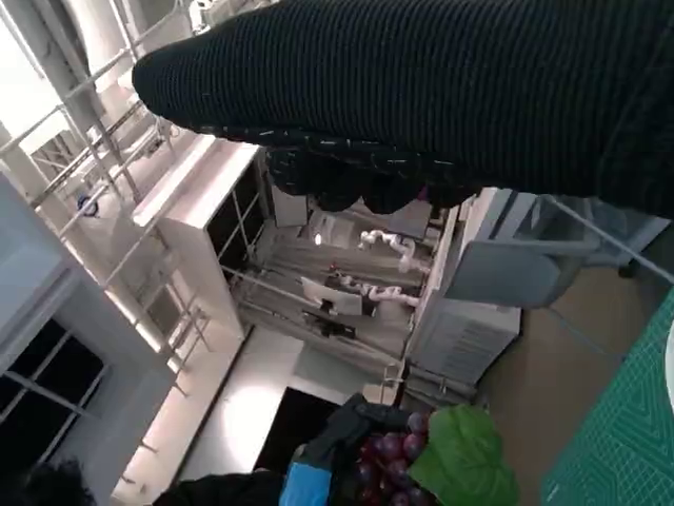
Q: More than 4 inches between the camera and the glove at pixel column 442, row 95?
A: no
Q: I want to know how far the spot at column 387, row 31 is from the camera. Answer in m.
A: 0.073 metres
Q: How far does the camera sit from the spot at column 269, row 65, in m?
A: 0.081 metres
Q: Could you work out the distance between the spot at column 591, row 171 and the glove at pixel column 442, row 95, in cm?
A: 2.7 centimetres
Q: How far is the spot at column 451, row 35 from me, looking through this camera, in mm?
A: 69 millimetres
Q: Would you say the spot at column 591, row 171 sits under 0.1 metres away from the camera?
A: yes
